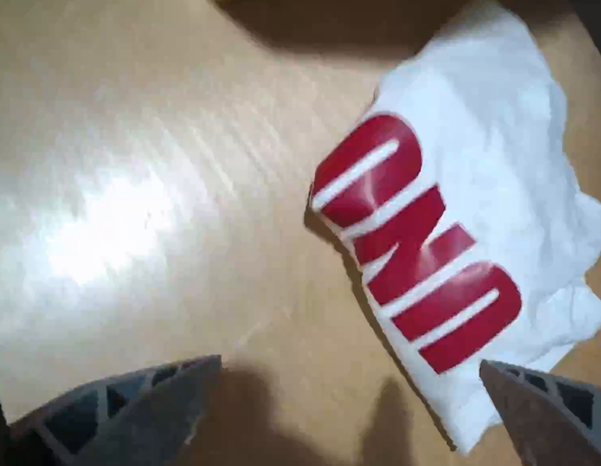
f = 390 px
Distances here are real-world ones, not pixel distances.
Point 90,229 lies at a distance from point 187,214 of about 4.2 cm.
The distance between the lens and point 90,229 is 17.3 cm.
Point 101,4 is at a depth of 18.9 cm.
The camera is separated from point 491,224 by 19.5 cm.
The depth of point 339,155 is 19.4 cm.
